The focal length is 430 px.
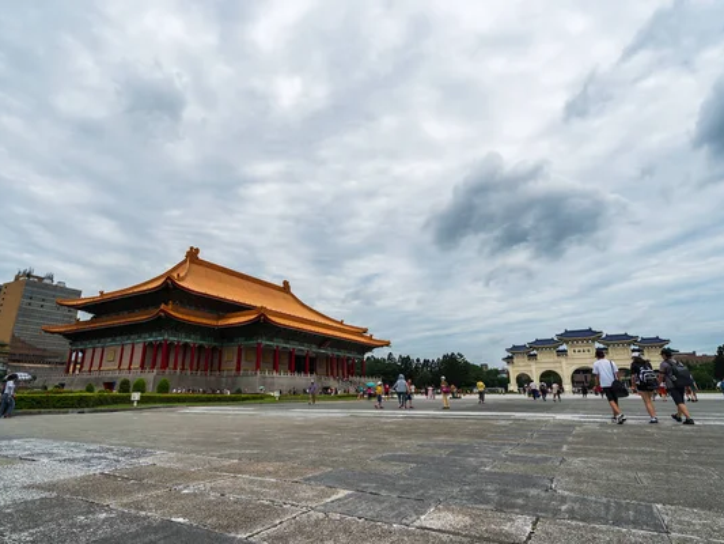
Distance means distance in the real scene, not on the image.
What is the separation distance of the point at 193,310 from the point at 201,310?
0.97 metres

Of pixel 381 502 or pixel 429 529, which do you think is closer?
pixel 429 529

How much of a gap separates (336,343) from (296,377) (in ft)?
35.0

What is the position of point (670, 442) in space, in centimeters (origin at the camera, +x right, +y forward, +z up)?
(426, 602, -237)

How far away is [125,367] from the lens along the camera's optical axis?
3701cm

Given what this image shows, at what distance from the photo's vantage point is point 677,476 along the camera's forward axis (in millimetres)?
3848

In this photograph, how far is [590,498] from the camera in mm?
3149

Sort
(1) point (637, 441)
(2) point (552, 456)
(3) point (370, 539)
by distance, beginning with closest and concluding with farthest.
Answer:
(3) point (370, 539)
(2) point (552, 456)
(1) point (637, 441)

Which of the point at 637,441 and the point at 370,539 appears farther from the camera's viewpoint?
the point at 637,441

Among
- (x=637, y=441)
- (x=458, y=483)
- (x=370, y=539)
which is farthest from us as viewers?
(x=637, y=441)

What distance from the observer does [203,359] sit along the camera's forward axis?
39843 millimetres

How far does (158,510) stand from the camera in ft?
9.50

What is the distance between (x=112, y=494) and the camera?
11.0 ft

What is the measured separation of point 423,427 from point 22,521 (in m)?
7.15

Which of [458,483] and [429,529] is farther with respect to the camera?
[458,483]

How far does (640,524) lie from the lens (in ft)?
8.45

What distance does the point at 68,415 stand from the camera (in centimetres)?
1630

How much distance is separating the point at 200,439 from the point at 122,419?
7.99m

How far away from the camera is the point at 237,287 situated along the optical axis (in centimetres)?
4785

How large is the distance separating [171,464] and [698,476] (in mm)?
5122

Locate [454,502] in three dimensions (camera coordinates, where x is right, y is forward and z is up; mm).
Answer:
(657, 3066, -1650)

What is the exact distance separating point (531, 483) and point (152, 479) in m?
3.35

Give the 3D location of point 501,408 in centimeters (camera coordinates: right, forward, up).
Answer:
(537, 1659, -529)
